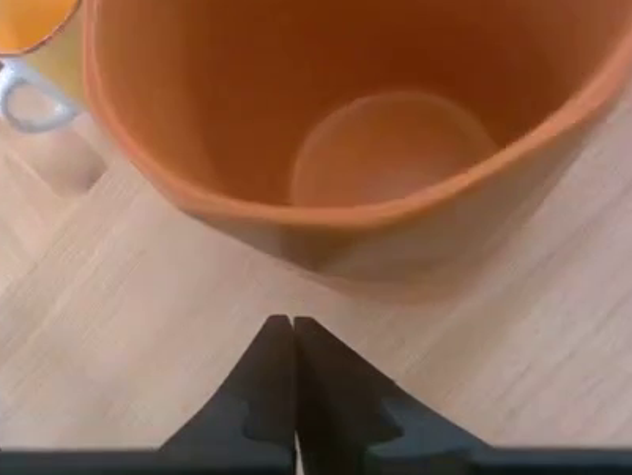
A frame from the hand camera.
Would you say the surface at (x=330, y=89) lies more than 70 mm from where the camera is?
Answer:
Yes
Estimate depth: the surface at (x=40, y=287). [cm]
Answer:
18.7 cm
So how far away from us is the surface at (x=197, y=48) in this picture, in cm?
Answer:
11.6 cm
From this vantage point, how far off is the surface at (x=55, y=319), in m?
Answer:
0.181 m
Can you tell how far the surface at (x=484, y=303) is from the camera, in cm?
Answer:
15.1 cm
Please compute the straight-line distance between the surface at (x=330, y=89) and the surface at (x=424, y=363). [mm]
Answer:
86 mm
